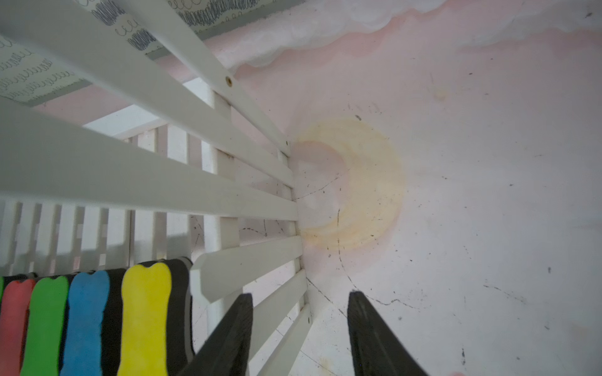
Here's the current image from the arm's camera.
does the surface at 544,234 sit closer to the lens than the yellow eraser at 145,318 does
nope
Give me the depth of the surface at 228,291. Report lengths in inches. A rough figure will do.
4 in
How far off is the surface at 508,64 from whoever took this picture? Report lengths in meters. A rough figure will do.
0.22 m
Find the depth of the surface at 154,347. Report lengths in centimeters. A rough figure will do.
12 cm
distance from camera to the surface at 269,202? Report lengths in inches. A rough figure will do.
7 in
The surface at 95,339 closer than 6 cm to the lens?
nope
